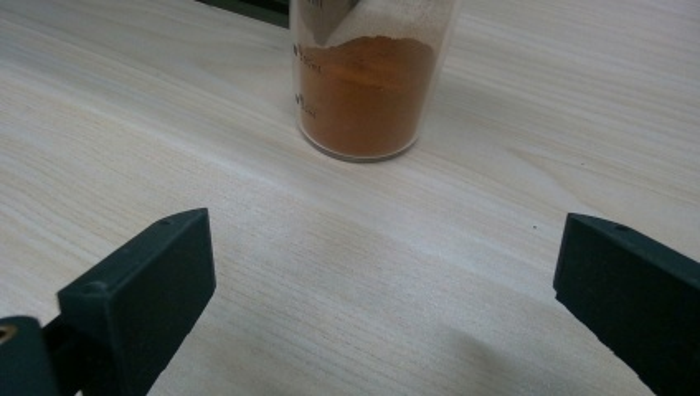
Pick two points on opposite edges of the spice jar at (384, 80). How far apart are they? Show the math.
Real size ≈ 6.8 cm
Edge pixels: (296, 80), (433, 80)
Size in pixels = 433 - 296 = 137 px
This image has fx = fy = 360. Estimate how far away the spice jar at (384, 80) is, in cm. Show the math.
Depth = focal length · real size / size in pixels = 360 · 6.8 / 137 = 17.9 cm
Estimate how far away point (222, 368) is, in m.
0.130
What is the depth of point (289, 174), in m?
0.190
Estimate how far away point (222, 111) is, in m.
0.217
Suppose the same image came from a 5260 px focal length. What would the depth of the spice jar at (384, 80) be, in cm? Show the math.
Depth = focal length · real size / size in pixels = 5260 · 6.8 / 137 = 261.1 cm
